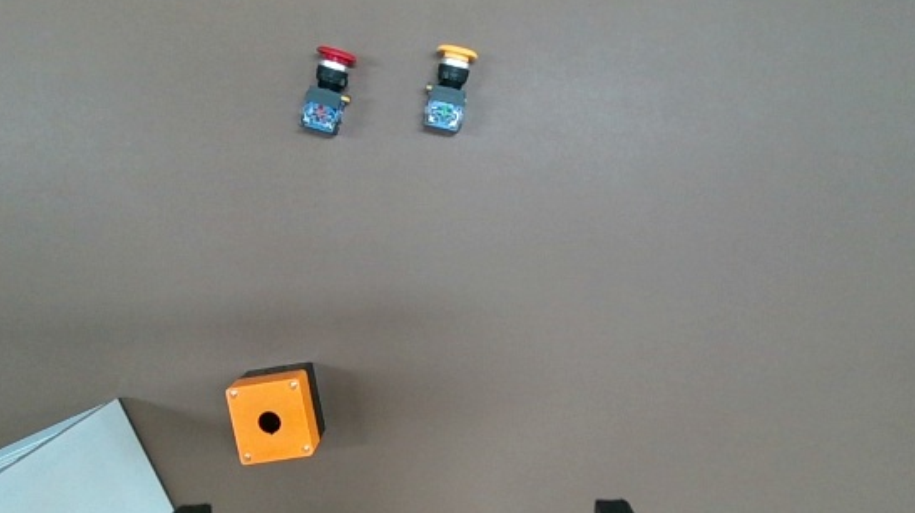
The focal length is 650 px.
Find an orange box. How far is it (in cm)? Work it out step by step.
Pixel: (273, 405)
Edge pixels: (267, 369), (285, 459)
Size in pixels = sqrt((285 - 267)^2 + (459 - 369)^2) = 92 px
Real size: about 8.8 cm
Depth = focal length * real size / size in pixels = 650 * 8.8 / 92 = 62.2 cm
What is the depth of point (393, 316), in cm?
66.3
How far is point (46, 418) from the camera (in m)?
0.68
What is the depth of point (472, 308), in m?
0.66
